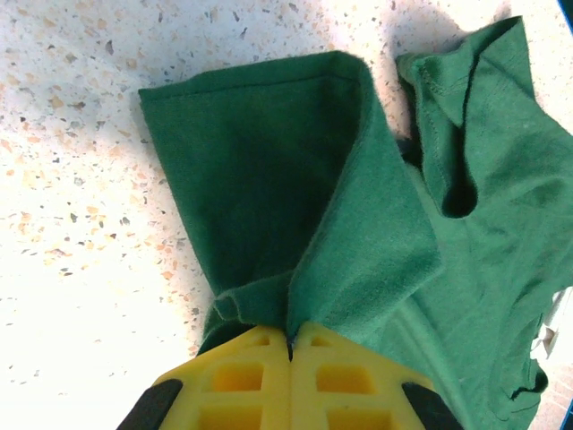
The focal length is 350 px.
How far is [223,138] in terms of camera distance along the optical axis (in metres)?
0.136

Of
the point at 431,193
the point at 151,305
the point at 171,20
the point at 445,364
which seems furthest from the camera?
the point at 445,364

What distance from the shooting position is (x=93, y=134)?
0.119 meters

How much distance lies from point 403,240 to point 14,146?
0.131 meters

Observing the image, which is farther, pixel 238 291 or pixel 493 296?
pixel 493 296

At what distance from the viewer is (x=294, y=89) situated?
132 mm

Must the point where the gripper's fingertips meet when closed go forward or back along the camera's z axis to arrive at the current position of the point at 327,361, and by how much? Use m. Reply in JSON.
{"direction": "back", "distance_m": 0.023}

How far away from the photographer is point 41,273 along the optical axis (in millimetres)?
120

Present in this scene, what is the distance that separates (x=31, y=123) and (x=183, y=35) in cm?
5.9

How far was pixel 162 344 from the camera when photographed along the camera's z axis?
15.1 centimetres

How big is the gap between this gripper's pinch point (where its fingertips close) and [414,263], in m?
0.063

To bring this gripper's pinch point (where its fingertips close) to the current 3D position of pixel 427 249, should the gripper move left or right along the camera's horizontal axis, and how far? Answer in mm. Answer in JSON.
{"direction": "right", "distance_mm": 53}

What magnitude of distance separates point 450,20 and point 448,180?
0.094m

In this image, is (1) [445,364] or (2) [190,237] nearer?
(2) [190,237]

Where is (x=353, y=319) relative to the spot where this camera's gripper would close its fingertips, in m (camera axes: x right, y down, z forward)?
(0.022, 0.003, 0.029)

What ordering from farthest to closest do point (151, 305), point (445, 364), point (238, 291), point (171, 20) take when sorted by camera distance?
point (445, 364), point (151, 305), point (171, 20), point (238, 291)

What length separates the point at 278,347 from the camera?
0.247ft

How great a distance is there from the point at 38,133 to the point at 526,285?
39.6 centimetres

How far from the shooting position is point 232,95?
0.131m

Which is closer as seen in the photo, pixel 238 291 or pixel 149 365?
pixel 238 291

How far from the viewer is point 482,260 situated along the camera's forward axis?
0.275m

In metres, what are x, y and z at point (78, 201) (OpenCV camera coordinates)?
(-0.073, -0.005, 0.121)

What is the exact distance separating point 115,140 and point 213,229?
1.96 inches

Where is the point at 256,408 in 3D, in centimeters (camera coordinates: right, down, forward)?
(-0.5, 3.1, 5.6)

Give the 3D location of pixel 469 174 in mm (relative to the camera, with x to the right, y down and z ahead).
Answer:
(104, -23, 197)

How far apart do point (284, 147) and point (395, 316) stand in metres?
0.135

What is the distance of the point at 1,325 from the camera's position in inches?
4.62
